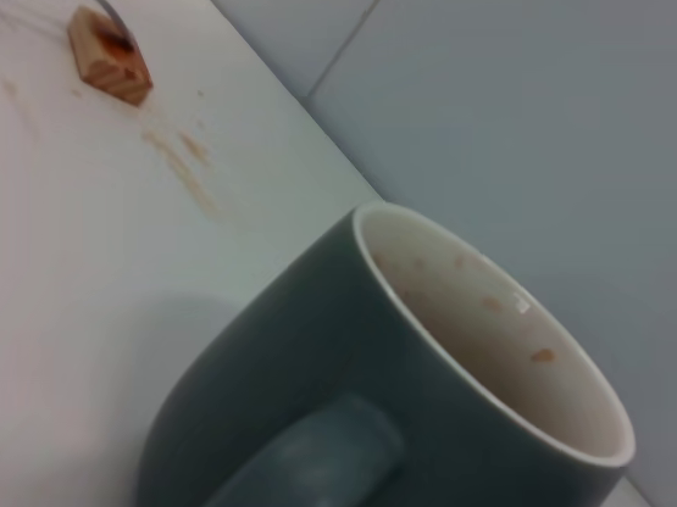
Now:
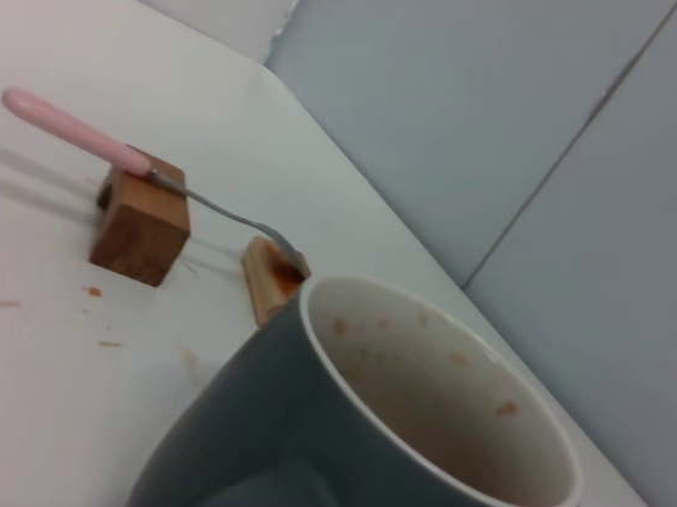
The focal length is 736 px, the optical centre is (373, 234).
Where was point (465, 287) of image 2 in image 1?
[306, 101]
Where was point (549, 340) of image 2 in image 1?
[375, 141]
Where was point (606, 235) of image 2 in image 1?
[428, 43]
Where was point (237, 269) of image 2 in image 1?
[61, 35]
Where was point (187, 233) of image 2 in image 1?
out of view
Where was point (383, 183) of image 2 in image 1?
[226, 1]
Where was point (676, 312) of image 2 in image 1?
[480, 108]
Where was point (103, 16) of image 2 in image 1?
out of view
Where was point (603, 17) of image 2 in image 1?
out of view
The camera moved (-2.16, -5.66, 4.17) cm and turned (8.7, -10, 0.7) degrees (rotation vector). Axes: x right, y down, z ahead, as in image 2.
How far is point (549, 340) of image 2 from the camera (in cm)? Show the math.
Match in image 1: (375, 141)
Lens distortion: small
With the camera's turn undone = (375, 141) rotated by (-8.7, 10, -0.7) degrees = (504, 252)
Parallax in y = 252 − 340 = -88 px
Pixels from centre = 252 − 234 = 18 px
Depth = (focal length × move down − pixels from centre × move ahead) / parallax = (736 × (-5.66) − 18 × 4.17) / (-88) = (-4165.76 − 75.06) / (-88) = -4240.82 / (-88) = 48.2 cm
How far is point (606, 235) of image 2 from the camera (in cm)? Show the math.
Match in image 1: (428, 43)
Lens distortion: small
With the camera's turn undone = (428, 43) rotated by (-8.7, 10, -0.7) degrees = (555, 154)
Parallax in y = 154 − 235 = -81 px
Pixels from centre = 154 − 234 = -80 px
Depth = (focal length × move down − pixels from centre × move ahead) / parallax = (736 × (-5.66) − (-80) × 4.17) / (-81) = (-4165.76 − (-333.6)) / (-81) = -3832.16 / (-81) = 47.3 cm
